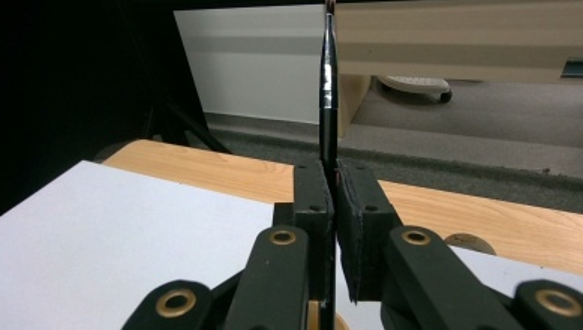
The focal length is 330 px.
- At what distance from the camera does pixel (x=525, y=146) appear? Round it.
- 1.4 meters
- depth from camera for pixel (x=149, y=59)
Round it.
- 1.3 meters
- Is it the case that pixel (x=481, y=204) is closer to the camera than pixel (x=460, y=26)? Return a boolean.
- true
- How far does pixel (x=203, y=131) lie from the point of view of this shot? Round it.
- 1.5 meters
